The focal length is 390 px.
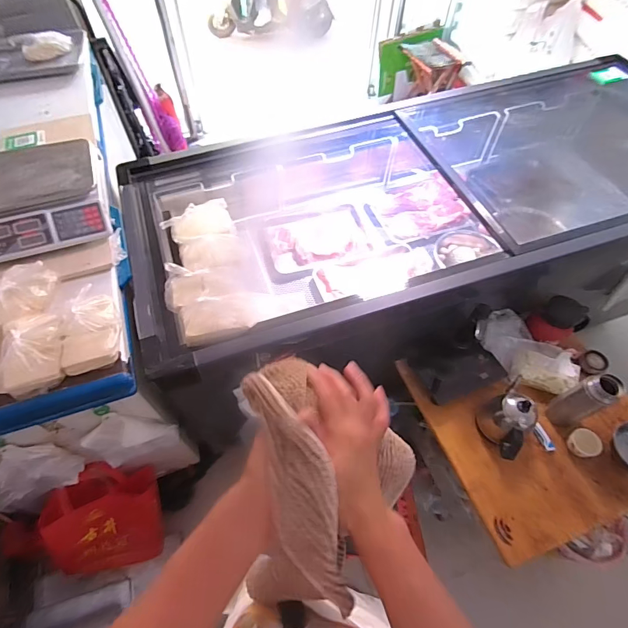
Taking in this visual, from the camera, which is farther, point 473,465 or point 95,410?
point 473,465

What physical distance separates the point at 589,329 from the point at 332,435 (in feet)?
6.877

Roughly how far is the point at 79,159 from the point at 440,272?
1081 millimetres

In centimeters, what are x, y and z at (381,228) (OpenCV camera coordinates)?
(27.1, -35.0, 163.5)

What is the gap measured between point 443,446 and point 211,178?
120.0 cm

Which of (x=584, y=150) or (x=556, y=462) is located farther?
(x=584, y=150)

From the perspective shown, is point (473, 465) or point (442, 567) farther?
point (442, 567)

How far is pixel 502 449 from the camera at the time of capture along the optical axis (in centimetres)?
114.4

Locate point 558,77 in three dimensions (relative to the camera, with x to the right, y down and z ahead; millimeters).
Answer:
(1042, -1014, 1787)

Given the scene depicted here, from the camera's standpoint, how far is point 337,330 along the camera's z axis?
130.8 cm

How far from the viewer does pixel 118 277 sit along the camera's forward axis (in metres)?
0.999

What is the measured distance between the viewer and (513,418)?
43.54 inches

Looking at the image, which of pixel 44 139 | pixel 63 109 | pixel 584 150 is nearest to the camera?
pixel 44 139

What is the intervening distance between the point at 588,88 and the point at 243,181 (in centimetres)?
149.6

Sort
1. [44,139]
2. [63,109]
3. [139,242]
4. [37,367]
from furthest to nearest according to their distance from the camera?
[63,109], [44,139], [139,242], [37,367]

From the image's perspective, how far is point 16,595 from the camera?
3.856 feet

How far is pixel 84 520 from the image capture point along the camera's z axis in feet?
3.827

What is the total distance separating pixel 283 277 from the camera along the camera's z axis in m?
1.510

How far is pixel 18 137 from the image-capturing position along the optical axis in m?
1.276

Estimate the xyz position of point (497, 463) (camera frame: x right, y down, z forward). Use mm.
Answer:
(527, 436, 1167)

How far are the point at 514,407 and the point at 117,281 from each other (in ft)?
3.708

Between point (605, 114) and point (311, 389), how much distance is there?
6.407 feet

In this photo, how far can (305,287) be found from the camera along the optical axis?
1490 millimetres
